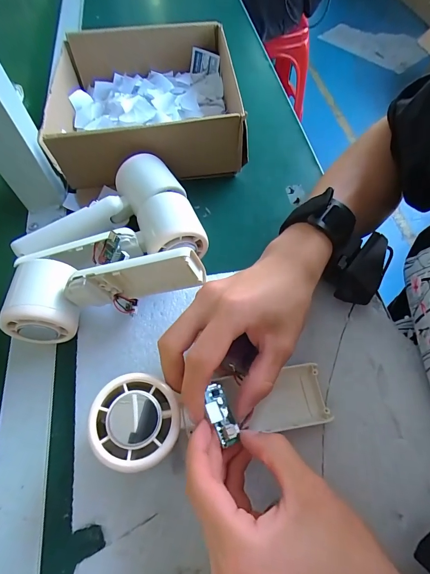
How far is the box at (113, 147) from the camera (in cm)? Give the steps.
Edges: (43, 116), (246, 116)
Actual span ≈ 25.4 cm
Span in the image = 246 - 43 = 203 px
Focal length ≈ 320 px
Depth = focal length · actual span / span in the image = 320 · 25.4 / 203 = 40.0 cm
